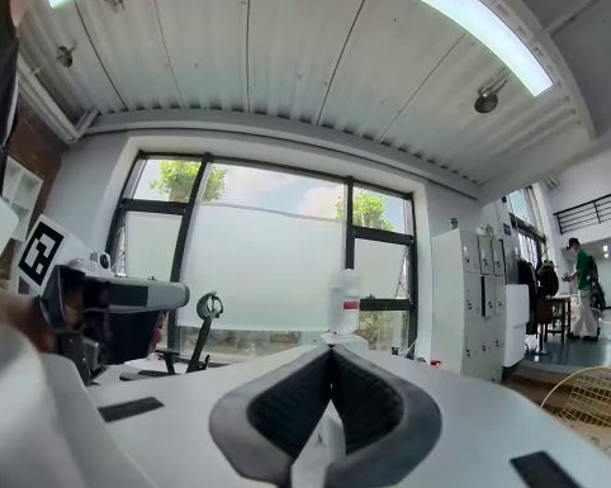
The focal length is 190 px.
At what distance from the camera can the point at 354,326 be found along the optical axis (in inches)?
51.25

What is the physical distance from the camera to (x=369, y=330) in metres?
1.948

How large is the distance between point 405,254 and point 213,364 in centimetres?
245.2

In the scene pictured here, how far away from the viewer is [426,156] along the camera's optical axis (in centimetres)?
196.9

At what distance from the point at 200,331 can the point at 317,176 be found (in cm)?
188.5

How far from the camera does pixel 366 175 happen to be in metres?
2.121

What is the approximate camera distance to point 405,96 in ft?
4.336

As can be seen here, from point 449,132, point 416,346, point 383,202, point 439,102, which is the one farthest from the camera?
point 383,202

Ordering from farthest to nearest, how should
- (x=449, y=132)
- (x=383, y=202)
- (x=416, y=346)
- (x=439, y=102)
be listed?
(x=383, y=202), (x=416, y=346), (x=449, y=132), (x=439, y=102)

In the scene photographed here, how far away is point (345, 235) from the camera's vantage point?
203.4cm

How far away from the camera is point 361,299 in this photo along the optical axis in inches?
75.54

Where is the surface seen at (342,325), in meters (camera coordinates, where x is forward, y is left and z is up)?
(1.268, -0.255, -0.575)

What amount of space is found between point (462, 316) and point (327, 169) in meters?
2.071

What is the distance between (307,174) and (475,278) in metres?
2.123

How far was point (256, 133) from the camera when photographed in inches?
71.49

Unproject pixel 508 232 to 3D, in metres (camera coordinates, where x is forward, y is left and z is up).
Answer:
(2.298, -3.580, 0.249)

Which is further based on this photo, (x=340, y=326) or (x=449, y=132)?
(x=449, y=132)

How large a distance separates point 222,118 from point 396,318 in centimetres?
290.2

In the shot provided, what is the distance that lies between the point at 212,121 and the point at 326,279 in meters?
1.980

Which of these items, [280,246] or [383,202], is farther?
[383,202]

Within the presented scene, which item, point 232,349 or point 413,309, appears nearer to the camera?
point 232,349

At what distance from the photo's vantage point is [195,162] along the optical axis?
1.990 meters

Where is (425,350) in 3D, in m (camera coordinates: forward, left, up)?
(1.672, -1.285, -1.177)
